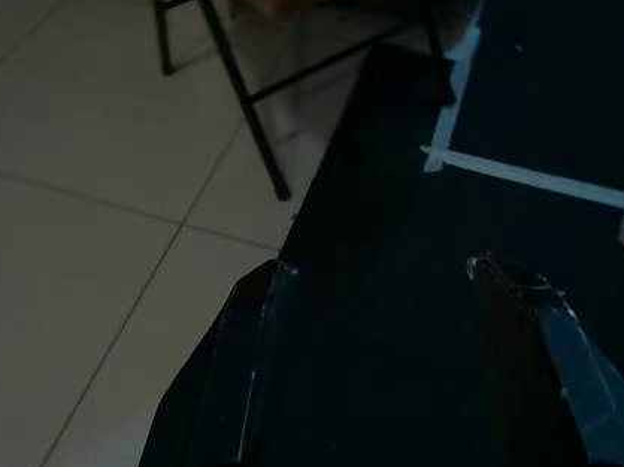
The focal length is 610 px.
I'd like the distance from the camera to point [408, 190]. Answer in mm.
982

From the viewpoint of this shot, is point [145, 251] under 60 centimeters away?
No.

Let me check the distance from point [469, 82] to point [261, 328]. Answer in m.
1.136

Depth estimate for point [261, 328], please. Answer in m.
0.083

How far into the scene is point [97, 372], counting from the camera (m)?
0.838

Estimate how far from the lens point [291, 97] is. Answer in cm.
112.9

